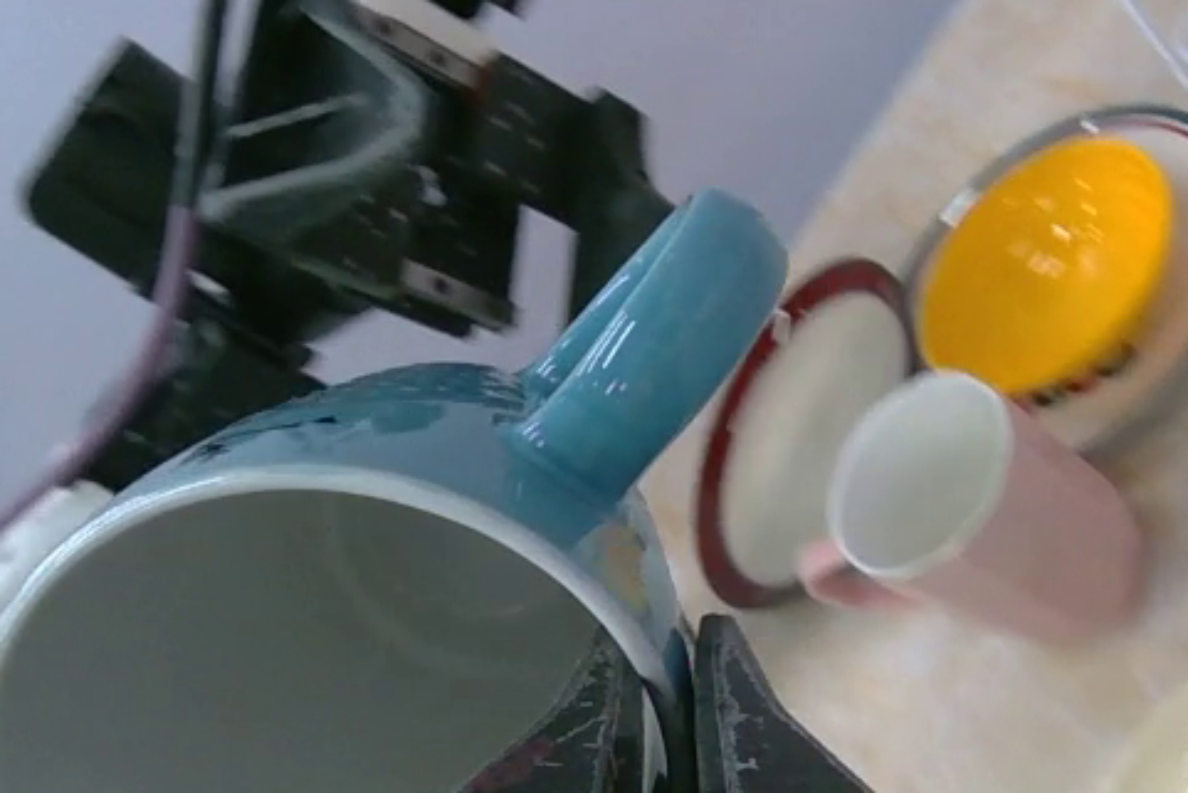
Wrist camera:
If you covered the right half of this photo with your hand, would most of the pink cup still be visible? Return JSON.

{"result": "no"}

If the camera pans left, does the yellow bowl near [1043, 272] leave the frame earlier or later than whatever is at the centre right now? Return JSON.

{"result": "earlier"}

